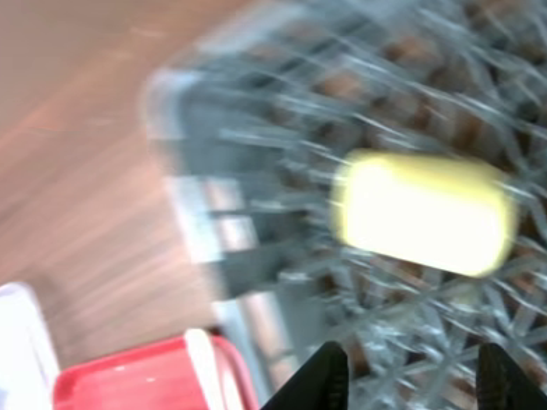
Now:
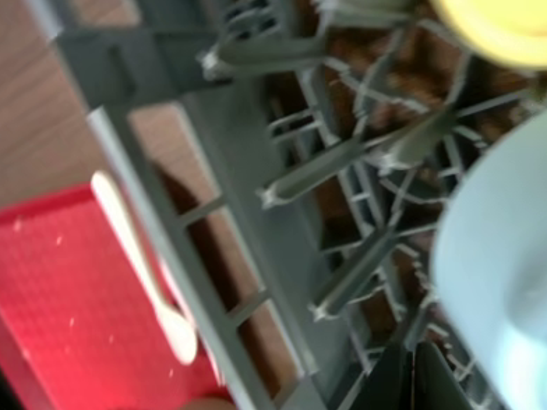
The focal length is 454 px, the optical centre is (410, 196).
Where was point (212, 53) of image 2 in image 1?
[280, 270]
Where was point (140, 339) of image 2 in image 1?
out of view
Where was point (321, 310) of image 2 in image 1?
out of view
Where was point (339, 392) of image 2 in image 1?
out of view
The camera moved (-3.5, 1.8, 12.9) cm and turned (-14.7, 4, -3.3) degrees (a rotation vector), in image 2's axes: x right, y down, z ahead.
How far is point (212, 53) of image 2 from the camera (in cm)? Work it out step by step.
Match in image 1: (280, 270)
Lens distortion: small
Corrected for the turn = (280, 270) rotated by (14.7, -4, 3.3) degrees = (245, 144)
Shift in y = 144 − 53 = 91 px
Pixels from centre = 144 − 196 = -52 px
Depth = (focal length × move down − pixels from centre × move ahead) ÷ shift = (454 × 1.8 − (-52) × 12.9) ÷ 91 = (817.2 − (-670.8)) ÷ 91 = 1488 ÷ 91 = 16.4 cm
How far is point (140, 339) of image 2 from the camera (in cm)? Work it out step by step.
Match in image 1: out of view, so can't triangulate
Depth ≈ 37.4 cm
